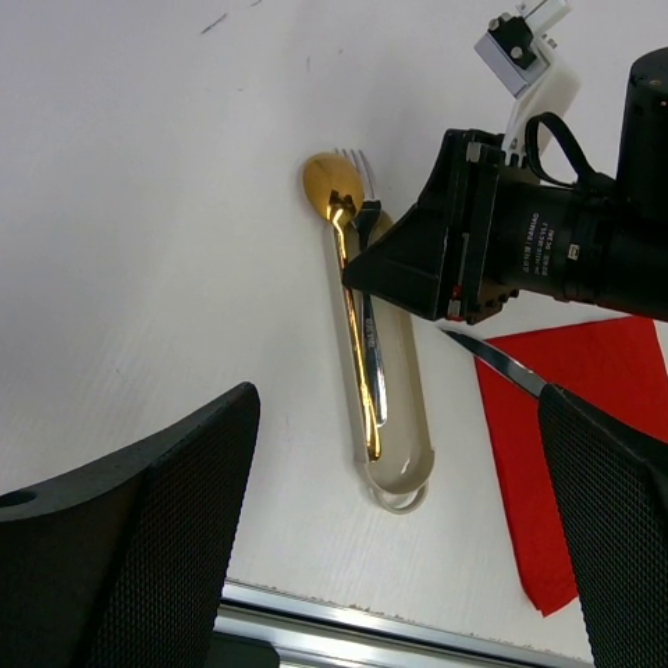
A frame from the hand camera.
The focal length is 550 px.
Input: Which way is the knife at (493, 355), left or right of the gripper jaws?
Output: Right
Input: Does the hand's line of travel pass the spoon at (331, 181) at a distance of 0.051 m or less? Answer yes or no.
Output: No
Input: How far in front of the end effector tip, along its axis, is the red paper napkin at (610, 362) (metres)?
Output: 0.197 m
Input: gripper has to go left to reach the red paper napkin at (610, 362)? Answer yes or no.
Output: No
